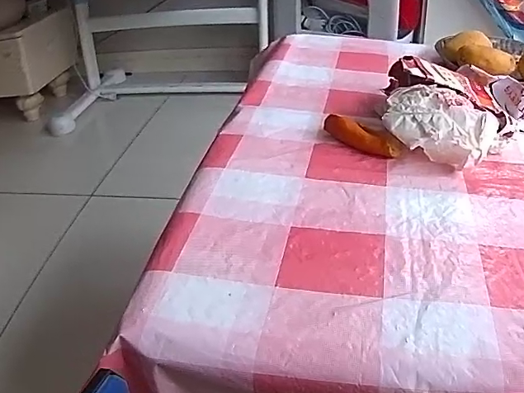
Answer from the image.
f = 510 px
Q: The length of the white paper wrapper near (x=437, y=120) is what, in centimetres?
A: 8.8 cm
